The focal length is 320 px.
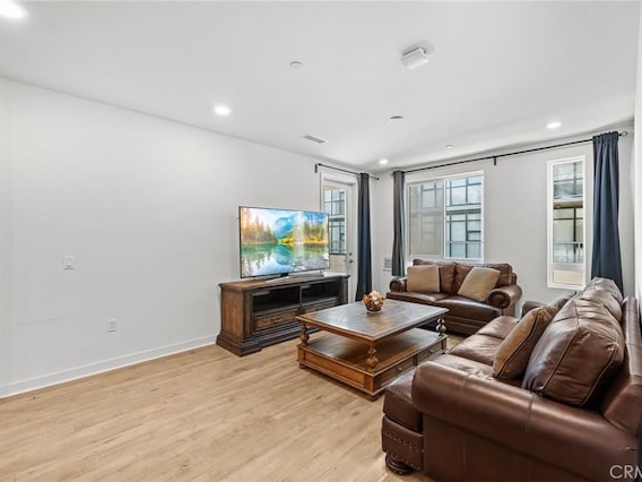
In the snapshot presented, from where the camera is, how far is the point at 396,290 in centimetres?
472

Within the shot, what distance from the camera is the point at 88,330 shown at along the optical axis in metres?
3.06

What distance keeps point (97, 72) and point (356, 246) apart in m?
4.26

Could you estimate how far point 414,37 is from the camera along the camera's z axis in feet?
6.64

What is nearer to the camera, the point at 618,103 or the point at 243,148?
the point at 618,103

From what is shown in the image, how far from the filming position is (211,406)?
8.00 ft

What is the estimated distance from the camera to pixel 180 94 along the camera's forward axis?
115 inches

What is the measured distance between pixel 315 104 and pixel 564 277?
3896mm

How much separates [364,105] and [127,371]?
136 inches

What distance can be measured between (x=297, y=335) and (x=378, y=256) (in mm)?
2713

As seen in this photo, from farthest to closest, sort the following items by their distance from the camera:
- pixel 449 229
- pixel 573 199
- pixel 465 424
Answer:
pixel 449 229 → pixel 573 199 → pixel 465 424

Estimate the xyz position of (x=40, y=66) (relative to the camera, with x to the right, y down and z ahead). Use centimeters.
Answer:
(-211, -132, 249)

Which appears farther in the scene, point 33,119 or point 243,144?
point 243,144

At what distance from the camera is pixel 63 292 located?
294 centimetres

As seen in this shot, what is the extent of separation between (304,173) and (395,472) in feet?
13.1

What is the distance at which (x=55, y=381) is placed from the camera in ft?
9.45

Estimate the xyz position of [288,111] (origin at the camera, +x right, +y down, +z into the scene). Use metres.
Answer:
(-0.32, -1.33, 3.25)

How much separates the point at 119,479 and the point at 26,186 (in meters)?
2.45

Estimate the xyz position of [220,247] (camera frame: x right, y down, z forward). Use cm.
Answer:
(-123, 8, 398)

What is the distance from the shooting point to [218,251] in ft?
13.0

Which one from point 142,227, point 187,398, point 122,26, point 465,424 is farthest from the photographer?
point 142,227

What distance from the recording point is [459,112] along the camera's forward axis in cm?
319

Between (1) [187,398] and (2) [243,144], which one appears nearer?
(1) [187,398]
